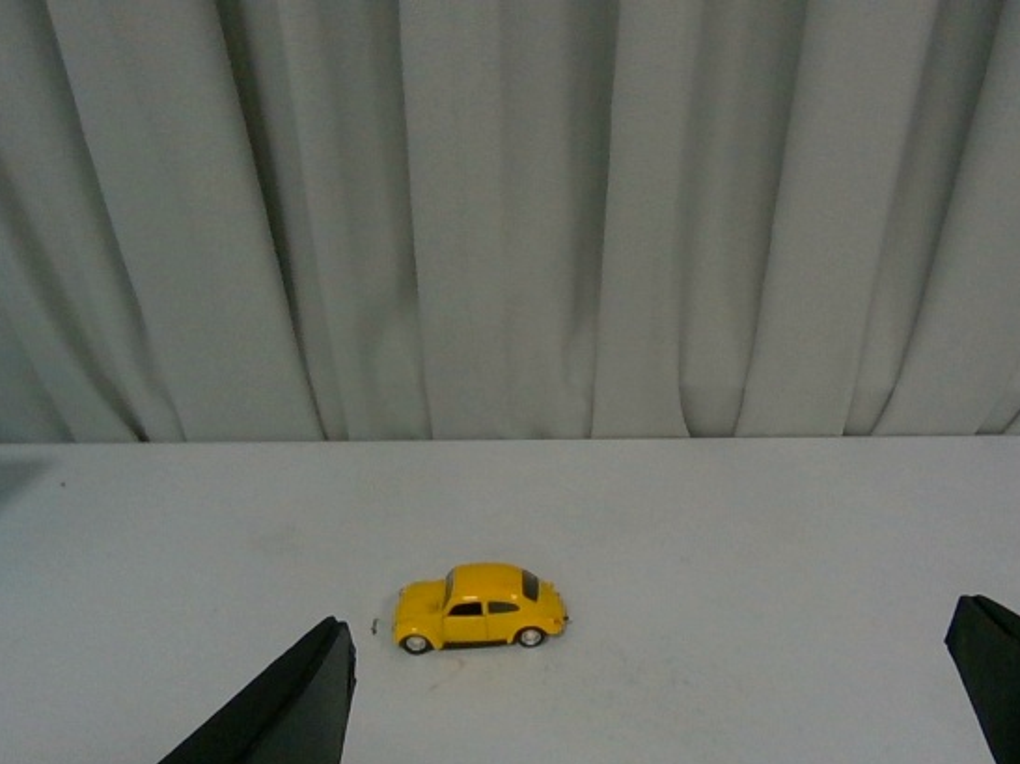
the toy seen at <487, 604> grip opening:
44 mm
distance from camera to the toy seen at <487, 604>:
402 mm
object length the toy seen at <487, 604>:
92 mm
